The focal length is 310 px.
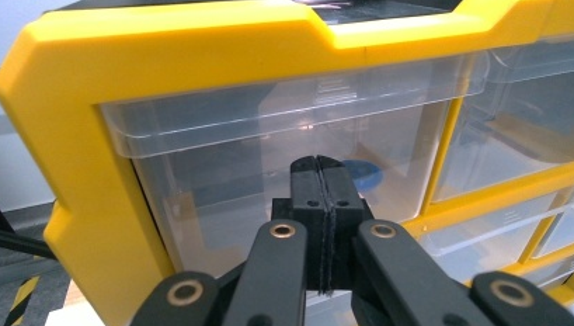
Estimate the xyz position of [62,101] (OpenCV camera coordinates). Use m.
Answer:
(-0.048, -0.013, 0.065)

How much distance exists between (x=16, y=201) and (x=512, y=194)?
1667 millimetres

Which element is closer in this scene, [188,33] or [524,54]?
[188,33]

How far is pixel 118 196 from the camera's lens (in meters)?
0.08

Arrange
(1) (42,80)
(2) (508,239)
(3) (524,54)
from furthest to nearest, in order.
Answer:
(2) (508,239)
(3) (524,54)
(1) (42,80)

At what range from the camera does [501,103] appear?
0.14 meters

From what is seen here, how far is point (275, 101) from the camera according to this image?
8.6cm

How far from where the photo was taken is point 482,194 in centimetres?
16.7

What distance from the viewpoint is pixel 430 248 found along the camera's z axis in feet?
0.53

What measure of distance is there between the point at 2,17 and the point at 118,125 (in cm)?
127.0

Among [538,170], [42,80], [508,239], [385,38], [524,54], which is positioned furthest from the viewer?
[508,239]

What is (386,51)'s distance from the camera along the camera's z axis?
0.283ft

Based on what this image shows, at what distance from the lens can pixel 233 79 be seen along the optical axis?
0.07 m

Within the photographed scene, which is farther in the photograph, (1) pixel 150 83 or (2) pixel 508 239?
(2) pixel 508 239

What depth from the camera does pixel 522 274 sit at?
0.24 m

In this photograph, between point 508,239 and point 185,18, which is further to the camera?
point 508,239

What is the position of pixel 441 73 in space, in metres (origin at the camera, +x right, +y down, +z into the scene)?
(0.051, -0.030, 0.102)

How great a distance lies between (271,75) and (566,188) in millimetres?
211

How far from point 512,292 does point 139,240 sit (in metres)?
0.09

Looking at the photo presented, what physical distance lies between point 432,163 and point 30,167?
4.967ft

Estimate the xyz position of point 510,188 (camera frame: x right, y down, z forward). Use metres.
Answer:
(0.126, 0.015, 0.171)

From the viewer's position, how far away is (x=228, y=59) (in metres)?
0.07
